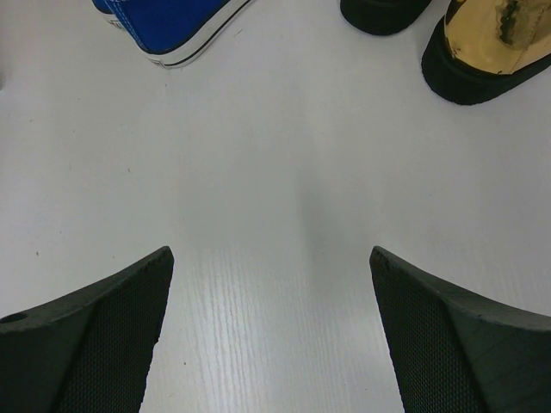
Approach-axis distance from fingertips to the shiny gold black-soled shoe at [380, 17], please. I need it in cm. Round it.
20
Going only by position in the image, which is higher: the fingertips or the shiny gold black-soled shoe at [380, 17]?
the shiny gold black-soled shoe at [380, 17]
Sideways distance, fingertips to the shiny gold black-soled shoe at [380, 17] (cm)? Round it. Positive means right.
+9
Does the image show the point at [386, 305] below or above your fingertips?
below
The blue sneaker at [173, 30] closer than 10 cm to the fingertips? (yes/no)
no
